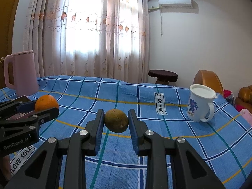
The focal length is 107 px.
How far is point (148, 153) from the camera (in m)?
0.063
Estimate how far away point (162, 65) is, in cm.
228.8
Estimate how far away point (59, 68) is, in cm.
107.0
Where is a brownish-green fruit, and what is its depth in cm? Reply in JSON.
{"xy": [116, 120], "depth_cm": 10.6}
